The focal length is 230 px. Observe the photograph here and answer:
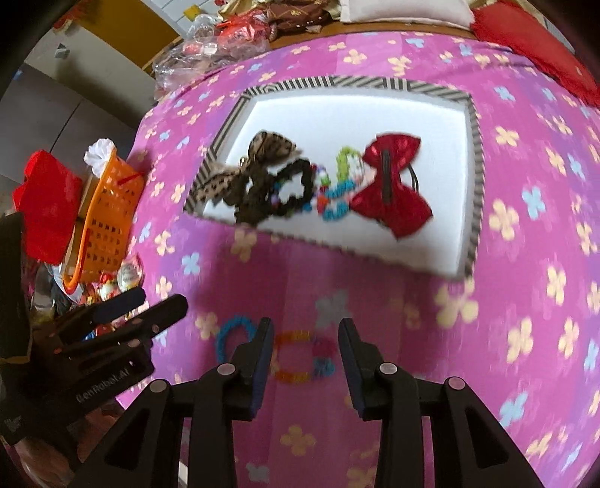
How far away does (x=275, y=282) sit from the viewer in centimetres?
24.3

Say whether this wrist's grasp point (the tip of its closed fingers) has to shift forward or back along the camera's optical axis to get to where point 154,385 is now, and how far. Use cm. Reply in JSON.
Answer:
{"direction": "back", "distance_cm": 6.6}

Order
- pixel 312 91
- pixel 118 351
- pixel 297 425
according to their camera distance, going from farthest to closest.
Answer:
pixel 312 91 → pixel 297 425 → pixel 118 351

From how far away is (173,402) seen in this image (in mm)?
61

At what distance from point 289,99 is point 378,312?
0.321 meters

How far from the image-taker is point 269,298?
0.242 m

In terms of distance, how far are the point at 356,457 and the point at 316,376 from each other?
0.340 ft

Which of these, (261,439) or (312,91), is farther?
(312,91)

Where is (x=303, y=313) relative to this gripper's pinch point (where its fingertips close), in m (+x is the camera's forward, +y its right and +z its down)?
(0.096, 0.000, 0.010)

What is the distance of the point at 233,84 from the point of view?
380mm

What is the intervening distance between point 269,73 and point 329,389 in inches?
21.08

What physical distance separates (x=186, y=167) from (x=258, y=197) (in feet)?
0.729

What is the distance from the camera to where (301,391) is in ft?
0.684

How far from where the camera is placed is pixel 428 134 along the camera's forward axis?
20.4 cm

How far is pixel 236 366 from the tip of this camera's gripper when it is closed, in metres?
0.056

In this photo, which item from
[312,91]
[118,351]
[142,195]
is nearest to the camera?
[118,351]

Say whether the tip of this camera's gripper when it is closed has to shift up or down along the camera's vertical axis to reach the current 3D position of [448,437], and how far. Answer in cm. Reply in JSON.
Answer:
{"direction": "down", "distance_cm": 1.6}

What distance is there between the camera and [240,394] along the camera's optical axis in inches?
2.71

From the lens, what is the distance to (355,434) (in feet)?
0.588

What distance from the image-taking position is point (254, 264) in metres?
0.256

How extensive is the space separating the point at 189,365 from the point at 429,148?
40.0cm

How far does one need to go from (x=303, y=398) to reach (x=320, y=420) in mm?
29

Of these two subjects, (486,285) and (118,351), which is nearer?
(118,351)

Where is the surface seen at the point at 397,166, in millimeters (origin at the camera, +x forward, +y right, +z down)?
(193, 91, -95)

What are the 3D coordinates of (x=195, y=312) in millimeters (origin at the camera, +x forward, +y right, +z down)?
(279, -142, 61)

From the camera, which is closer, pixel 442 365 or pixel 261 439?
pixel 442 365

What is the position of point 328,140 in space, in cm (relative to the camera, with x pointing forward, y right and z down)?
(24.9, 3.1, -15.2)
